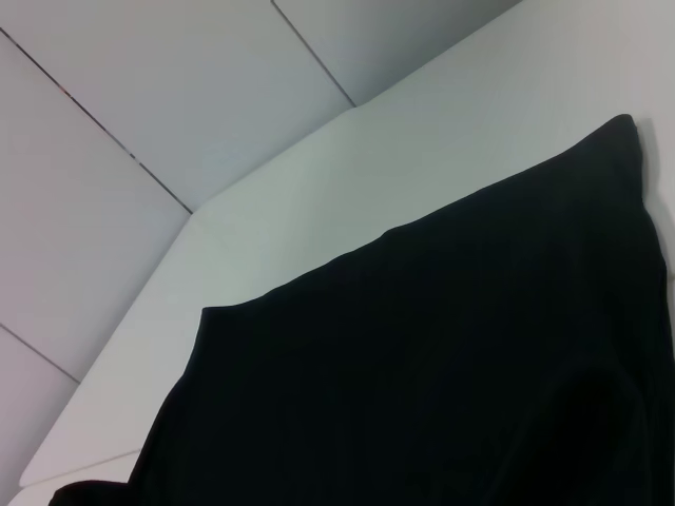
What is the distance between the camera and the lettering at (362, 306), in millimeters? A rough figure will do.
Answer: This photo doesn't show any lettering.
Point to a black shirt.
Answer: (443, 378)
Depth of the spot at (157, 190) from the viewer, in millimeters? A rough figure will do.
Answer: About 1168 millimetres.
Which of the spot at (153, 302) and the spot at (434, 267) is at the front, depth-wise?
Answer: The spot at (434, 267).
